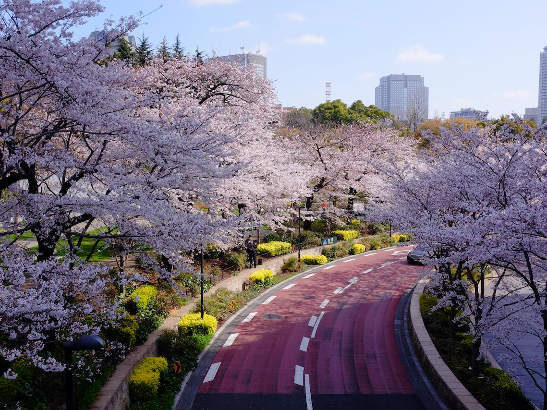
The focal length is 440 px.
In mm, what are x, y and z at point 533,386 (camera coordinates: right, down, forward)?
(7500, 5238, 12707)

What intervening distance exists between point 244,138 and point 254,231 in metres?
14.9

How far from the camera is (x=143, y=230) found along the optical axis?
9369 mm

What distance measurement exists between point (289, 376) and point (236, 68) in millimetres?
15134

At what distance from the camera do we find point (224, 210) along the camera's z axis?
21.2 meters

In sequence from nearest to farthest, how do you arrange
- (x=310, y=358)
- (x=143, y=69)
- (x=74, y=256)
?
(x=74, y=256) < (x=310, y=358) < (x=143, y=69)

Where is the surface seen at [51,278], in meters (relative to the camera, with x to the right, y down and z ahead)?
(-4.42, 1.47, 8.64)

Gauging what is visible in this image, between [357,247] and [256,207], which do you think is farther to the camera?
[357,247]

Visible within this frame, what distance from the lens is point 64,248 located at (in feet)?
36.0

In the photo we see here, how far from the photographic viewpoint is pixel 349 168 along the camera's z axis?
115 feet

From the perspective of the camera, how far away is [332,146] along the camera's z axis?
36352mm

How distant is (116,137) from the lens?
10.8m

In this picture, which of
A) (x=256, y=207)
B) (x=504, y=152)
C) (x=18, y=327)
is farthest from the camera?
(x=256, y=207)

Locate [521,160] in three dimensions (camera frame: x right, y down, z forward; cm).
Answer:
(626, -112, 1114)

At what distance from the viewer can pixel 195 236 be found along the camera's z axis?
9.59 meters

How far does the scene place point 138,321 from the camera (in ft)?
47.7

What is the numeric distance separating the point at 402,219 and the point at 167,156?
810cm

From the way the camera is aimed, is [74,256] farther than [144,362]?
No

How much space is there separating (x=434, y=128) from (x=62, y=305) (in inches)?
2240

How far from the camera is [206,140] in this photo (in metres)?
10.5

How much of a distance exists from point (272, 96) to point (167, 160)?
14.9 m

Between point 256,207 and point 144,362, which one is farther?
point 256,207

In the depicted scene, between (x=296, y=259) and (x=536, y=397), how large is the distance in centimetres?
1685
